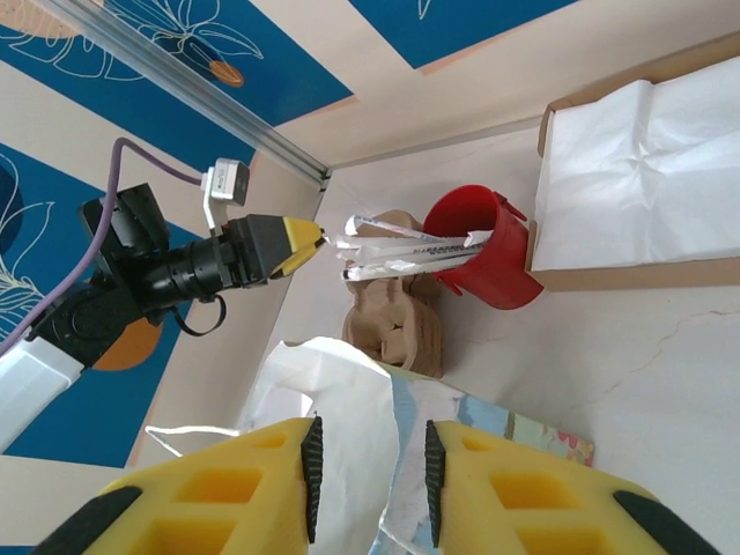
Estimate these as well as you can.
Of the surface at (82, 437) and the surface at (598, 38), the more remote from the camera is the surface at (82, 437).
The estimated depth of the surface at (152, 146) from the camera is 76.8 centimeters.
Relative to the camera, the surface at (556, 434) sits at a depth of 34.5 centimeters.
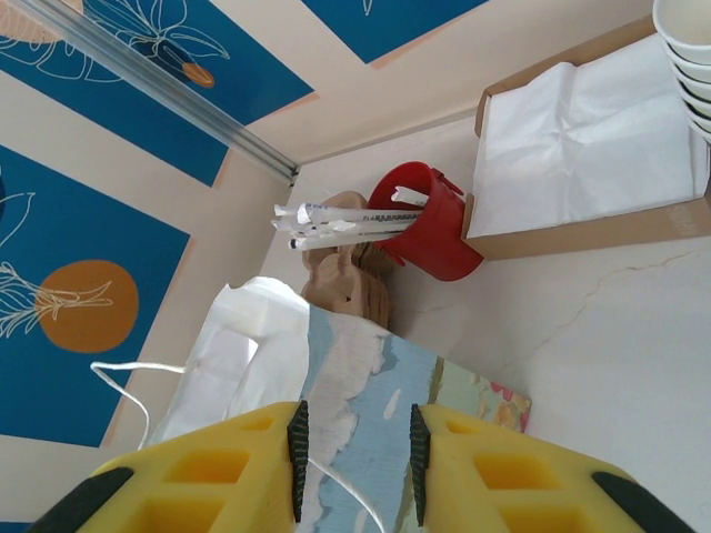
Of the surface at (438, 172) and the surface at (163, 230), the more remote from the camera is the surface at (163, 230).
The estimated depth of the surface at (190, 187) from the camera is 86.7 centimeters.
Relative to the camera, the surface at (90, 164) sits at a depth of 75.0 centimeters.
